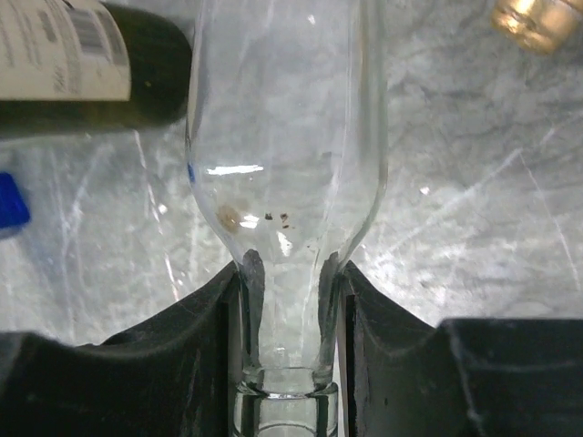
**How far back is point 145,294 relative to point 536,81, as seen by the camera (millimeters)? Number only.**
191

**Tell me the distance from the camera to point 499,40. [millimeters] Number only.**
162

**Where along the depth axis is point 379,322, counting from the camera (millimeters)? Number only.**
82

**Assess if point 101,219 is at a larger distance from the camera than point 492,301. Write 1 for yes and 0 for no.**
1

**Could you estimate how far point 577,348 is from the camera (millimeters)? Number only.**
31

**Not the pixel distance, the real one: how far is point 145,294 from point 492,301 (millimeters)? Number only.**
278

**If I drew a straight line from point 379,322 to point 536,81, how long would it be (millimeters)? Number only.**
139

